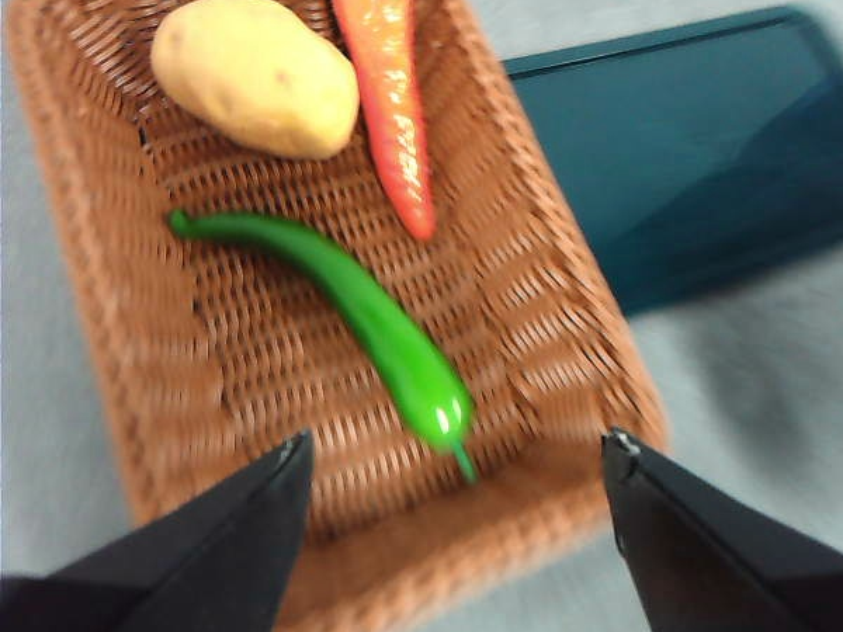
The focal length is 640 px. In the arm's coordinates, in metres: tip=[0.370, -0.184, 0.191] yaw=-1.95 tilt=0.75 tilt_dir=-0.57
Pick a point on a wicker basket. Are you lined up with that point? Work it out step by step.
Wicker basket: at (562, 337)
Where the gripper would land, going straight down: (397, 514)
Error right in the picture ≈ 0.068 m
Error up in the picture ≈ 0.073 m
Picture right, in the arm's axes = (cos(yaw), sin(yaw)) = (cos(-1.95), sin(-1.95)) = (-0.370, -0.929)
Picture up, in the arm's axes = (-sin(yaw), cos(yaw)) = (0.929, -0.370)
Move = error right × picture right + error up × picture up = 0.068 × (-0.370, -0.929) + 0.073 × (0.929, -0.370) = (0.043, -0.090) m
Target = tip + move = (0.370, -0.184) + (0.043, -0.090) = (0.413, -0.274) m
Distance to move = √(0.043² + (-0.090)²) = 0.100 m
Lined up (within 0.02 m)? 0.100 ≥ 0.02, so no
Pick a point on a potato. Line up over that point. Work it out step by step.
Potato: at (256, 75)
Where the gripper would land, going straight down: (397, 514)
Error right in the picture ≈ -0.071 m
Error up in the picture ≈ 0.174 m
Picture right, in the arm's axes = (cos(yaw), sin(yaw)) = (cos(-1.95), sin(-1.95)) = (-0.370, -0.929)
Picture up, in the arm's axes = (-sin(yaw), cos(yaw)) = (0.929, -0.370)
Move = error right × picture right + error up × picture up = -0.071 × (-0.370, -0.929) + 0.174 × (0.929, -0.370) = (0.188, 0.002) m
Target = tip + move = (0.370, -0.184) + (0.188, 0.002) = (0.558, -0.182) m
Distance to move = √(0.188² + 0.002²) = 0.188 m
Lined up before the move (within 0.02 m)? 0.188 ≥ 0.02, so no
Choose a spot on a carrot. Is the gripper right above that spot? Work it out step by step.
Carrot: at (394, 113)
Where the gripper would land, going straight down: (397, 514)
Error right in the picture ≈ -0.011 m
Error up in the picture ≈ 0.180 m
Picture right, in the arm's axes = (cos(yaw), sin(yaw)) = (cos(-1.95), sin(-1.95)) = (-0.370, -0.929)
Picture up, in the arm's axes = (-sin(yaw), cos(yaw)) = (0.929, -0.370)
Move = error right × picture right + error up × picture up = -0.011 × (-0.370, -0.929) + 0.180 × (0.929, -0.370) = (0.171, -0.056) m
Target = tip + move = (0.370, -0.184) + (0.171, -0.056) = (0.541, -0.240) m
Distance to move = √(0.171² + (-0.056)²) = 0.180 m
Lined up (within 0.02 m)? 0.180 ≥ 0.02, so no
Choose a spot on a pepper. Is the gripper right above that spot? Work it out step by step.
Pepper: at (358, 316)
Where the gripper would land, going straight down: (397, 514)
Error right in the picture ≈ -0.022 m
Error up in the picture ≈ 0.080 m
Picture right, in the arm's axes = (cos(yaw), sin(yaw)) = (cos(-1.95), sin(-1.95)) = (-0.370, -0.929)
Picture up, in the arm's axes = (-sin(yaw), cos(yaw)) = (0.929, -0.370)
Move = error right × picture right + error up × picture up = -0.022 × (-0.370, -0.929) + 0.080 × (0.929, -0.370) = (0.082, -0.009) m
Target = tip + move = (0.370, -0.184) + (0.082, -0.009) = (0.452, -0.193) m
Distance to move = √(0.082² + (-0.009)²) = 0.082 m
Lined up (within 0.02 m)? 0.082 ≥ 0.02, so no
